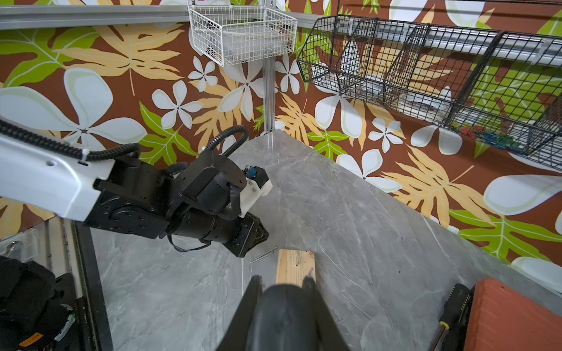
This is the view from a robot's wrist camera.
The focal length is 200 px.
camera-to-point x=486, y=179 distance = 0.45 m
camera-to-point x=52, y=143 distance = 0.19 m
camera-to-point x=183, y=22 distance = 0.53 m
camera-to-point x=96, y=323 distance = 0.37 m
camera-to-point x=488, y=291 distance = 0.36 m
